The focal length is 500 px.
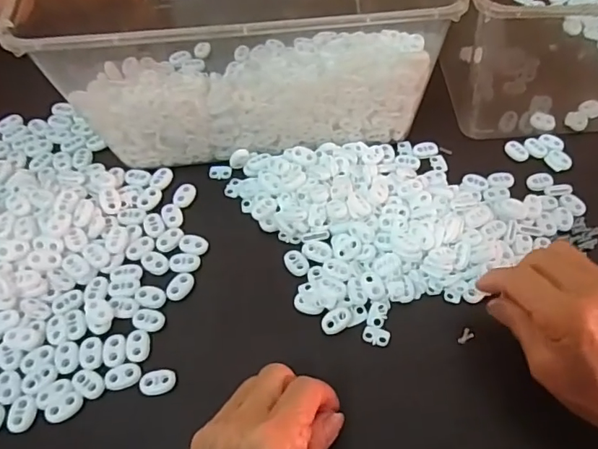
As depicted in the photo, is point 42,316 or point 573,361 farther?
point 42,316

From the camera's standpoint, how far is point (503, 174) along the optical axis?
1.369 feet

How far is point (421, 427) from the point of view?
1.123ft

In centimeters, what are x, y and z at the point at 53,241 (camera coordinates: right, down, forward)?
(-18.0, 1.4, 40.1)

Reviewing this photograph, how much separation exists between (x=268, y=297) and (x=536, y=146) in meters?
0.273

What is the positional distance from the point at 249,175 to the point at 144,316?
142 millimetres

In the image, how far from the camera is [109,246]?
1.324 ft

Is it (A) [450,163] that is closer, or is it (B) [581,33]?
(A) [450,163]

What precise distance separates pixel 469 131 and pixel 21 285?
14.95 inches

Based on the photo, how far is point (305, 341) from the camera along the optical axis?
1.156ft

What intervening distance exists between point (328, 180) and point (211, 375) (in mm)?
175

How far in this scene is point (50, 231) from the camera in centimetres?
40.4

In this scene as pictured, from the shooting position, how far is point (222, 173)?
44.8 centimetres

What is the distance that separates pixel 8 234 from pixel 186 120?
15.6cm

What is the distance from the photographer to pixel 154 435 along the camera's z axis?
33.1 cm

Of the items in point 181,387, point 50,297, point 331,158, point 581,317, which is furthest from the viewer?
point 331,158

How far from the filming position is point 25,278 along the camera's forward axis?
38.3 centimetres

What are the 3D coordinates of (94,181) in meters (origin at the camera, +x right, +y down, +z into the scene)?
(-0.165, -0.035, 0.440)

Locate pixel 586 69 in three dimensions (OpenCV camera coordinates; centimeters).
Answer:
(29.4, -15.8, 48.6)

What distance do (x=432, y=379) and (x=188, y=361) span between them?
0.171 m

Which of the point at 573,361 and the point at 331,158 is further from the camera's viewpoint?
the point at 331,158

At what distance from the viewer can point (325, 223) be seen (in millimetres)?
395

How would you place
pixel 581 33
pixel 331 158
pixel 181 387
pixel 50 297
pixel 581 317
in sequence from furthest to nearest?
pixel 581 33, pixel 331 158, pixel 50 297, pixel 181 387, pixel 581 317
